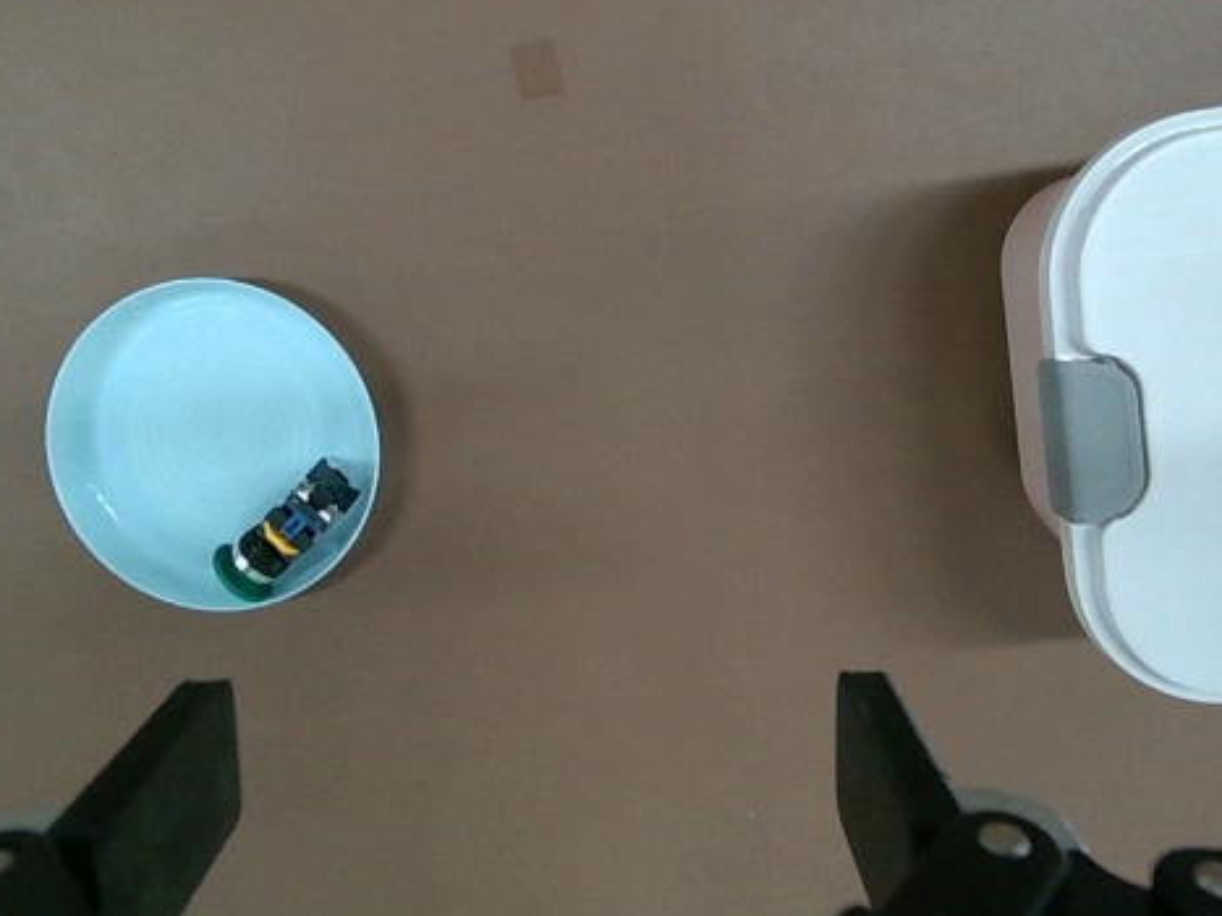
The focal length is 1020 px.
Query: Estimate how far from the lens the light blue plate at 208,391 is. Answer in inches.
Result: Somewhere near 22.2 inches.
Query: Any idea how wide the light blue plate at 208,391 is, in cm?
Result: Something like 18.6 centimeters.
